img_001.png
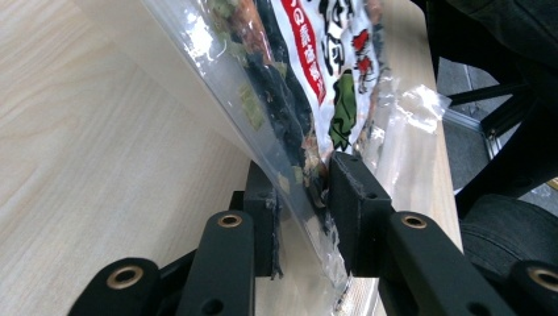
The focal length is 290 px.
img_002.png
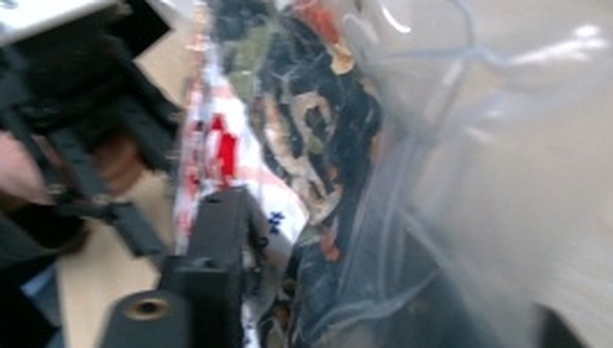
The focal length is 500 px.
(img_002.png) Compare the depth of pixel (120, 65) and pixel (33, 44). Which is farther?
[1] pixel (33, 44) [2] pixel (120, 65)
2

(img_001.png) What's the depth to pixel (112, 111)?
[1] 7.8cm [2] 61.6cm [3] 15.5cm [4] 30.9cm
3

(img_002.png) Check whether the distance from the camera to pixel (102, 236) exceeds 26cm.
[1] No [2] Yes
2

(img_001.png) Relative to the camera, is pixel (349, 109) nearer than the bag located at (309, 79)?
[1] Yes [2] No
2

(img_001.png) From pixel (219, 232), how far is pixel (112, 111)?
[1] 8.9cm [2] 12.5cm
2

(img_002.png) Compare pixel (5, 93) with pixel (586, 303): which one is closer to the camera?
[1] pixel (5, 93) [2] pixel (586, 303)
2

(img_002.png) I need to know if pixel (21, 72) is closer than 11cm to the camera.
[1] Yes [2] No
2

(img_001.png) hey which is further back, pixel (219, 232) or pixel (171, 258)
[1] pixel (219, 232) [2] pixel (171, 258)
2

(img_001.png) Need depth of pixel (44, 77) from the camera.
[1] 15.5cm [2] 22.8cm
1

